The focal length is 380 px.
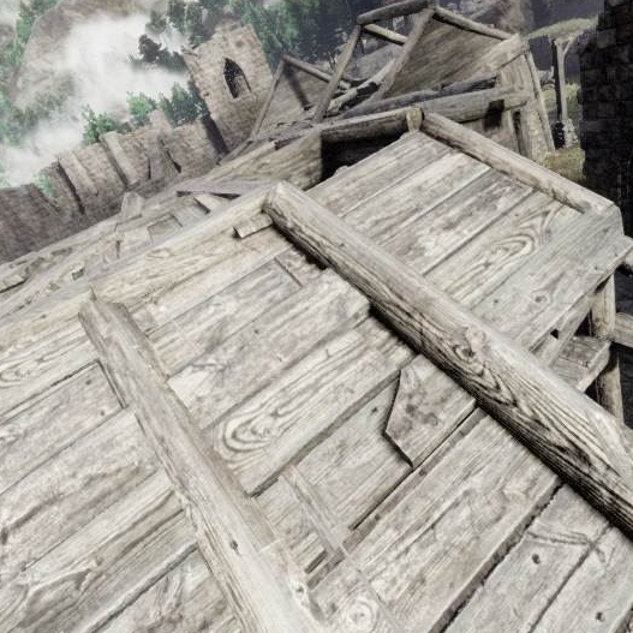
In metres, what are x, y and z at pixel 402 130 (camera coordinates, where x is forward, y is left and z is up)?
(5.18, -1.22, 2.62)

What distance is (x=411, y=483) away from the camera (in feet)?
8.68

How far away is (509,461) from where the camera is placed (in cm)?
264

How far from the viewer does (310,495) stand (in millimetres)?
2724

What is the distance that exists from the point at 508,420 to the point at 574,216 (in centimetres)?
254

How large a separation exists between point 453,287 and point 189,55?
3455 cm

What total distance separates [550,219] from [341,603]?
12.7ft

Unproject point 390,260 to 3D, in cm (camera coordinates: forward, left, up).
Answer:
(334, -66, 51)

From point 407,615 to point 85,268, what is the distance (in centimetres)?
429

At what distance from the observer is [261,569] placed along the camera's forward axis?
2420mm

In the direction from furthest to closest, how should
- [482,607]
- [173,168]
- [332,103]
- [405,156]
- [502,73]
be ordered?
1. [173,168]
2. [332,103]
3. [502,73]
4. [405,156]
5. [482,607]

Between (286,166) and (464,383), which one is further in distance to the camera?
(286,166)

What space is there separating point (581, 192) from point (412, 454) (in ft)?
11.3

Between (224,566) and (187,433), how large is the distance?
0.89m

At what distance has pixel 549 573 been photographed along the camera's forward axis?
2296 millimetres

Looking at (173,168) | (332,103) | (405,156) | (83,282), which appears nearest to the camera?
(83,282)

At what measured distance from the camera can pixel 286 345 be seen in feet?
10.7

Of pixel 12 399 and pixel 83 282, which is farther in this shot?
pixel 83 282

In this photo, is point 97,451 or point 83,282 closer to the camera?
point 97,451

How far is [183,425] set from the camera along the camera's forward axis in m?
2.97

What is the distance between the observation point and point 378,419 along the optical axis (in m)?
2.95

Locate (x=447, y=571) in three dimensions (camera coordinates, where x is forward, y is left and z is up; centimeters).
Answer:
(237, -79, -152)

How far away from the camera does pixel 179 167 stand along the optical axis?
3549 cm
